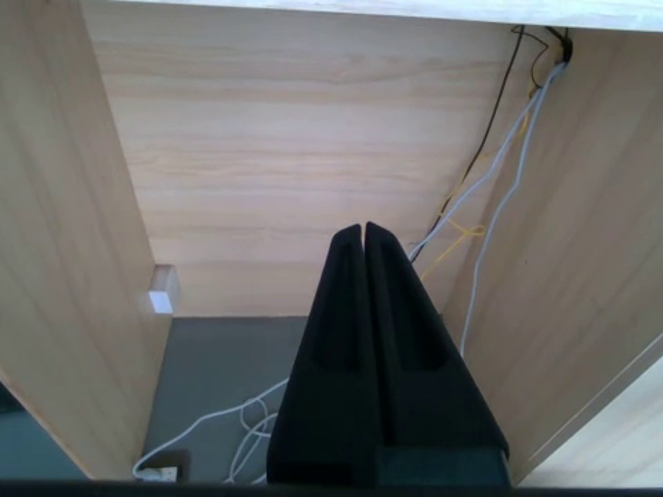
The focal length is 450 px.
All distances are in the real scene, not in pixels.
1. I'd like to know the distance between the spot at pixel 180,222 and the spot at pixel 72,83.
36.4 centimeters
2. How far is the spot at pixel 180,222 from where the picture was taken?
96.5 centimeters
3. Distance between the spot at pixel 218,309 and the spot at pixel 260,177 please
43.5 centimeters
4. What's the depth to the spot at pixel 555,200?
73.9 centimeters
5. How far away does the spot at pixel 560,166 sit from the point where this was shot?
73.0 centimeters
